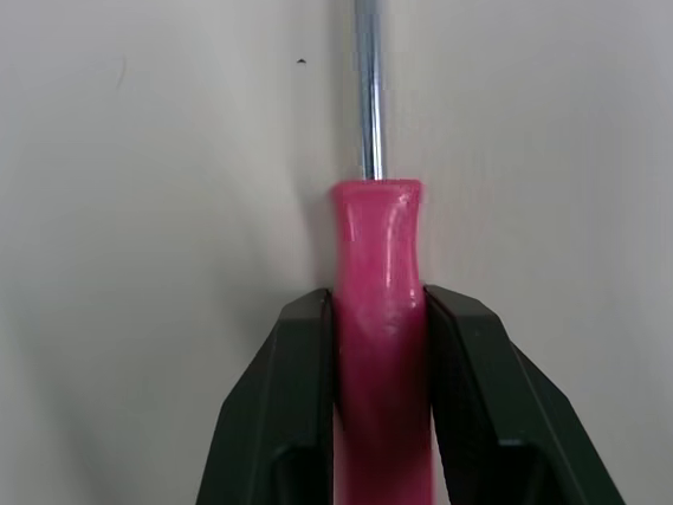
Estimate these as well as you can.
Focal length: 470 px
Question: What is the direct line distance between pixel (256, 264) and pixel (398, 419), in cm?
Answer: 4.7 cm

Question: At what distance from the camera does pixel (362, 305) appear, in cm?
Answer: 8.4 cm

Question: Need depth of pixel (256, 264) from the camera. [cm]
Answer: 10.7 cm

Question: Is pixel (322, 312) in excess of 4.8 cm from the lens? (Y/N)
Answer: Y

